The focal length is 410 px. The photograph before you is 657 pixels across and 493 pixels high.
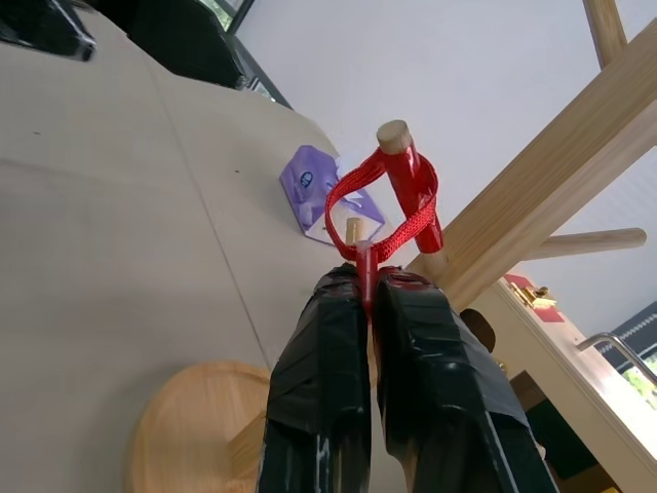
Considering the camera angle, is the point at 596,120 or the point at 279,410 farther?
the point at 596,120

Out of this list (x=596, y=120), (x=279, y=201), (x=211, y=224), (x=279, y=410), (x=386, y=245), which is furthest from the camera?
(x=279, y=201)

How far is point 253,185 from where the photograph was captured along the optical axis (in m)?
0.485

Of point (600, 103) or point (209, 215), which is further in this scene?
point (209, 215)

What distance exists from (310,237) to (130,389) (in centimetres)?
28.5

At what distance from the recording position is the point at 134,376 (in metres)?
0.227

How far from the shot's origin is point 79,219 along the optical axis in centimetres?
28.0

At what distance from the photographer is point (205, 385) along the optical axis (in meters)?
0.239

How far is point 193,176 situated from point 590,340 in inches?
15.76

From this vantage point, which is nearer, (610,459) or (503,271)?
(503,271)

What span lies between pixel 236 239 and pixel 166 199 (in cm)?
7.1

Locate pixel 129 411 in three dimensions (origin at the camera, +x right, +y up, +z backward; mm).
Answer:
(-102, -87, -212)

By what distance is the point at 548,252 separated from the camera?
0.522 ft

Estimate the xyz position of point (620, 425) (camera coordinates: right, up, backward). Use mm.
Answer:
(206, -125, -279)

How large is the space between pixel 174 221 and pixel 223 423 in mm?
181

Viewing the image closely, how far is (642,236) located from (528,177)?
0.088 meters

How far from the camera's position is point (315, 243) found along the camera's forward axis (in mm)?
472

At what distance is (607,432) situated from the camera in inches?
11.16

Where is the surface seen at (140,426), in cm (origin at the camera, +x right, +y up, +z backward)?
(-9.2, -9.1, -20.3)

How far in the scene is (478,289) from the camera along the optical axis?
152 mm

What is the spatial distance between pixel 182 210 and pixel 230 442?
21.1 centimetres

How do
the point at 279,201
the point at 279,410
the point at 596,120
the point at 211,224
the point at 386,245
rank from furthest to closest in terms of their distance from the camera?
1. the point at 279,201
2. the point at 211,224
3. the point at 596,120
4. the point at 386,245
5. the point at 279,410

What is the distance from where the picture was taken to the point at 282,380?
6.3 centimetres
